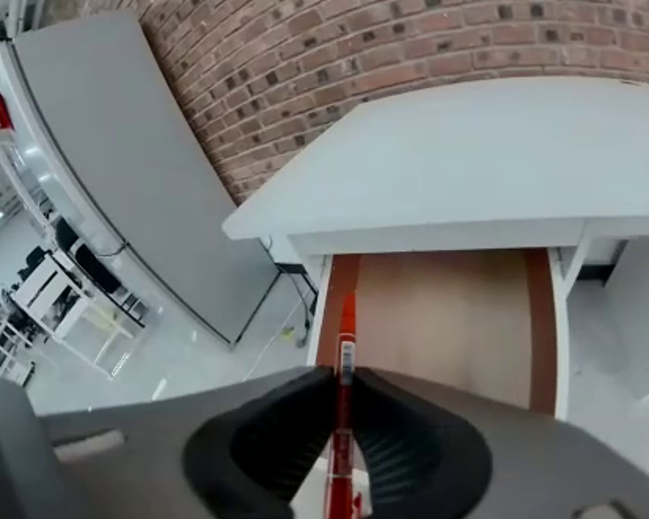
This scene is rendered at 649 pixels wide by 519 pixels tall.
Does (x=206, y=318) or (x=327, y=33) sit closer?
(x=327, y=33)

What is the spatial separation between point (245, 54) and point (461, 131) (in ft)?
2.625

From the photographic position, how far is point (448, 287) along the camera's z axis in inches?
13.41

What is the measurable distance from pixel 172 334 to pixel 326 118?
5.082 feet

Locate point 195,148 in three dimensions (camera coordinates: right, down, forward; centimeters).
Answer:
(-56.9, -47.7, 91.8)

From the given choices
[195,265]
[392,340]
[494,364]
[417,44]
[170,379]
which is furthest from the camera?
[170,379]

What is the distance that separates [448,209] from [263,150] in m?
0.928

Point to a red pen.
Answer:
[340,447]

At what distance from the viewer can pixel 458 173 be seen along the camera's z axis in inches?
7.53

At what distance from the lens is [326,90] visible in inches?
25.76

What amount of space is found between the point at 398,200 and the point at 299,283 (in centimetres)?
113.1

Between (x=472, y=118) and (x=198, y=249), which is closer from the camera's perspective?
(x=472, y=118)

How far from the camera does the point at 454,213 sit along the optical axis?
0.515 feet

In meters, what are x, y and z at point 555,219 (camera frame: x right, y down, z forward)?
(0.157, -0.027, 0.119)

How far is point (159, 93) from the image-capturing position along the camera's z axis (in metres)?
0.731

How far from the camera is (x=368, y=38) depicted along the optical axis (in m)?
0.497

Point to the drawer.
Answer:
(445, 320)

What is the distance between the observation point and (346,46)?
534 mm

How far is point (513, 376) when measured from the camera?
0.245m
